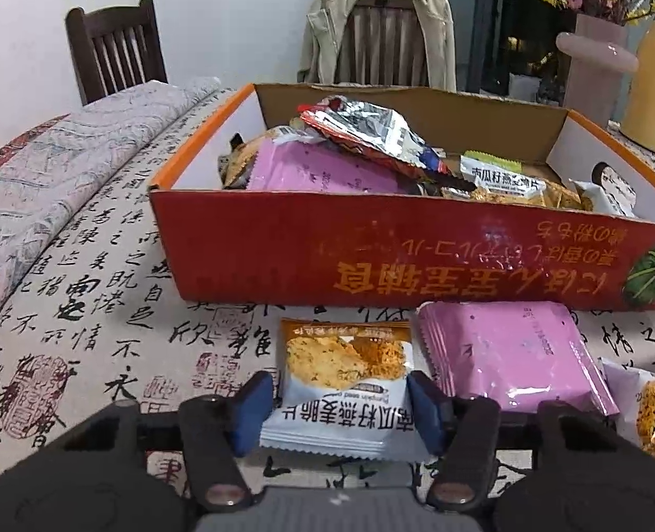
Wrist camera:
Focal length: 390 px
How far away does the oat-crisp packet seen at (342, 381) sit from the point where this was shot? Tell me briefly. Around 139 mm.
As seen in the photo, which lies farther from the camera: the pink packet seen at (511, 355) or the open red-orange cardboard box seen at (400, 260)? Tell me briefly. Probably the open red-orange cardboard box.
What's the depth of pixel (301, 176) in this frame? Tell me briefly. About 197 mm from the camera.
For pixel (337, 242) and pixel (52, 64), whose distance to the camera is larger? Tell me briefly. I'd go with pixel (52, 64).
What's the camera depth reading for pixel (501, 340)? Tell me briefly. Roughly 159 mm.
